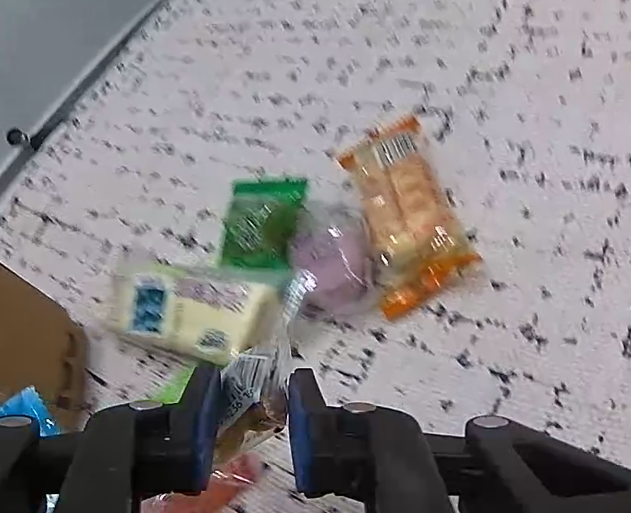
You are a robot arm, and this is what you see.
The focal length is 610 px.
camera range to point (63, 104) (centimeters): 143.7
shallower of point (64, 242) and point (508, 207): point (508, 207)
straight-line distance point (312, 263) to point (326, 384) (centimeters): 5.7
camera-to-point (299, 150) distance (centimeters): 37.2
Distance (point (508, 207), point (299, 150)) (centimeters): 14.4
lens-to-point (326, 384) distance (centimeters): 27.1
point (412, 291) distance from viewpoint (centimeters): 26.8
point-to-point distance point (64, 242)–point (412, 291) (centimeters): 27.5
